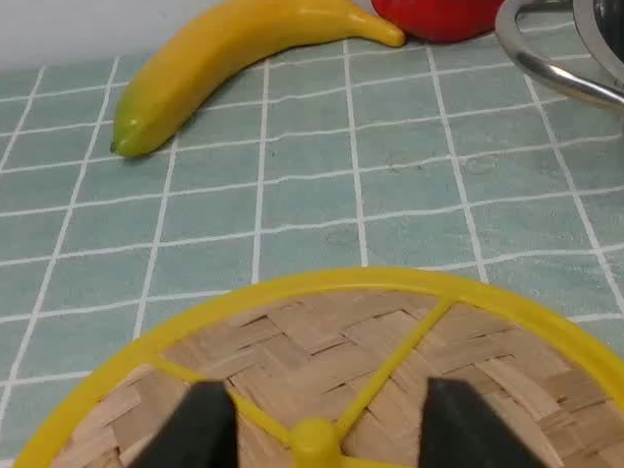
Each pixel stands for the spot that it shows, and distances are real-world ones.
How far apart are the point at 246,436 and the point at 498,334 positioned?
0.09 meters

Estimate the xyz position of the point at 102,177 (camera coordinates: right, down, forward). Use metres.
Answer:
(-0.096, -0.026, 0.420)

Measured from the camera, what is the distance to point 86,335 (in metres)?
0.34

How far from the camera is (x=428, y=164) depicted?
1.315 feet

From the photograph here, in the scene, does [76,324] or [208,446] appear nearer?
[208,446]

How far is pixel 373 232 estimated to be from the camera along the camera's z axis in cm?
36.9

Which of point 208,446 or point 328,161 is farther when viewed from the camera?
point 328,161

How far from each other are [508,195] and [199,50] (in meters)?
0.17

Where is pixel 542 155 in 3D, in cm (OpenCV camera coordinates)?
(9.9, -3.4, 39.7)

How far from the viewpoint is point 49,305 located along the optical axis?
35.4 centimetres

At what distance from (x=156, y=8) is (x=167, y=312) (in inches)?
8.79

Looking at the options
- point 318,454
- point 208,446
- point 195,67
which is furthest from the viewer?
point 195,67

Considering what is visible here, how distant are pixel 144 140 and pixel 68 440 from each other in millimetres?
171

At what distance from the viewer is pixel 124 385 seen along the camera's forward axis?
30.4 centimetres

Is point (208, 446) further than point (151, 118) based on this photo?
No

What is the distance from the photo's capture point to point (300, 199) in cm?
39.1

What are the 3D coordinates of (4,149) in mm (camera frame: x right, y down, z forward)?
(-150, -42, 449)

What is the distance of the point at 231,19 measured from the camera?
0.47 metres

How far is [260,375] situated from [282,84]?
208mm

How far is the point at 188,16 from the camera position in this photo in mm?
508

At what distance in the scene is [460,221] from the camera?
0.37 m

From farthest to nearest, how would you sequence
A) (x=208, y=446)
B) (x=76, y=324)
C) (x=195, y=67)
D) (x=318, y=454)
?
(x=195, y=67) → (x=76, y=324) → (x=318, y=454) → (x=208, y=446)

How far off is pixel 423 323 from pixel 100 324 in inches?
4.74
